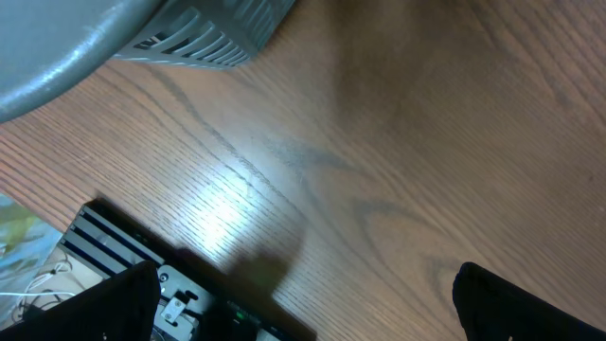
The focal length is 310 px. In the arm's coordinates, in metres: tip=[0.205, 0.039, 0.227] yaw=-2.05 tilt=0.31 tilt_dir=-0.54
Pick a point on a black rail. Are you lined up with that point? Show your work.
Black rail: at (124, 247)
Going straight down, the gripper lands at: (300, 169)
Offset right in the picture ≈ -0.192 m
Offset up in the picture ≈ -0.088 m
Picture right, in the arm's axes = (cos(yaw), sin(yaw)) = (cos(-2.05), sin(-2.05)) = (-0.461, -0.887)
Picture up, in the arm's axes = (-sin(yaw), cos(yaw)) = (0.887, -0.461)
Move = offset right × picture right + offset up × picture up = -0.192 × (-0.461, -0.887) + (-0.088) × (0.887, -0.461) = (0.010, 0.211) m
Target = tip + move = (0.205, 0.039) + (0.010, 0.211) = (0.215, 0.250) m
Length of the move = √(0.010² + 0.211²) = 0.211 m
Lined up (within 0.02 m)? 0.211 ≥ 0.02, so no
